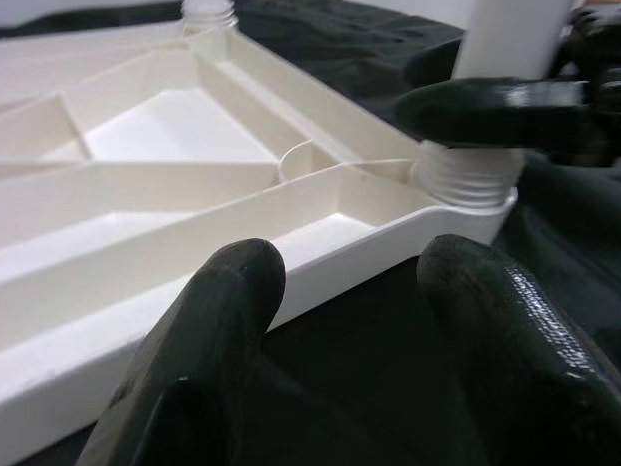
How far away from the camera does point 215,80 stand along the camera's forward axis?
12.51 inches

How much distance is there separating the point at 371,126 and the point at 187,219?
0.12 m

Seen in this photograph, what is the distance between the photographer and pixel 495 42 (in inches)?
5.98

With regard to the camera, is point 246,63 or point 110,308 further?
point 246,63

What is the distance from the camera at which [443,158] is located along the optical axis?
18.0 cm

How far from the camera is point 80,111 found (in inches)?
10.95

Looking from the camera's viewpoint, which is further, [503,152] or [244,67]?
[244,67]

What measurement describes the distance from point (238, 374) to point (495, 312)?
0.04 metres

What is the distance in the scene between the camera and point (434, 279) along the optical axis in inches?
3.51

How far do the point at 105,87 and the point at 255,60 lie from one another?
0.11 m

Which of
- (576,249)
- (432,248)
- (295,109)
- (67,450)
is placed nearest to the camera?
(432,248)

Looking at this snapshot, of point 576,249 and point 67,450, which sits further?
point 576,249

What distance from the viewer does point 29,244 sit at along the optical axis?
0.20 meters

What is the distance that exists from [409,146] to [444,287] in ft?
0.48

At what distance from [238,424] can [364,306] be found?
13.0 centimetres

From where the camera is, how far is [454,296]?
0.08 metres

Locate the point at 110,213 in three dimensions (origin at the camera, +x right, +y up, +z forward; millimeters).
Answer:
(-105, 10, 215)

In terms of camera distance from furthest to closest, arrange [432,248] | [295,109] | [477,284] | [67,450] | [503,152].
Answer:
[295,109] → [503,152] → [67,450] → [432,248] → [477,284]

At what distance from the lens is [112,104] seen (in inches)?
11.81

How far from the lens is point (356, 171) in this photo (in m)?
0.21

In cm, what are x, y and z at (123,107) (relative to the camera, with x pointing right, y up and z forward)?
(-14.0, 9.4, 30.7)

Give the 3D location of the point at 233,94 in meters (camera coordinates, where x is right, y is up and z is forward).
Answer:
(-0.057, 0.102, 0.301)

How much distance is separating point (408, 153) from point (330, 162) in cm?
4.3
